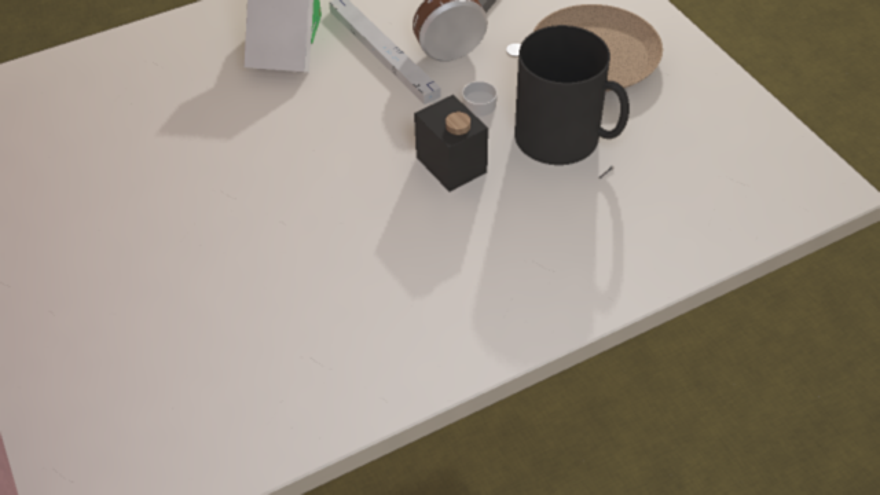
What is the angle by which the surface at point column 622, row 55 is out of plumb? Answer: 90 degrees
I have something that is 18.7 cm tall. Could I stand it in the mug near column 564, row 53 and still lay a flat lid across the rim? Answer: Nope
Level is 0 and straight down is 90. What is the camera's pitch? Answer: 50 degrees
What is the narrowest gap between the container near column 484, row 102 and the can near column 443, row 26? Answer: 6.1 cm
